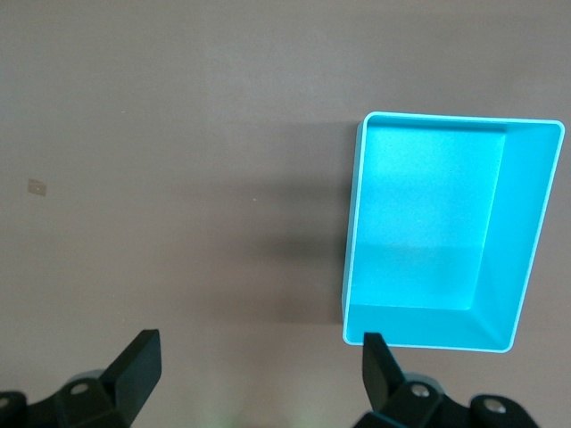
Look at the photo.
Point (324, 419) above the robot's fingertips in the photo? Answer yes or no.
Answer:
No.
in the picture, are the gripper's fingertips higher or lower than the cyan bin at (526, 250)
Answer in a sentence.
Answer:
In the picture, the gripper's fingertips appear lower than the cyan bin at (526, 250).
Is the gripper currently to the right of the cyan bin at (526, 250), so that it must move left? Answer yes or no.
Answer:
no
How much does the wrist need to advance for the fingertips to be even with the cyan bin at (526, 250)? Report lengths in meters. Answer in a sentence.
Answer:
The remaining forward travel before the fingers are even with the cyan bin at (526, 250) is 0.286 m.
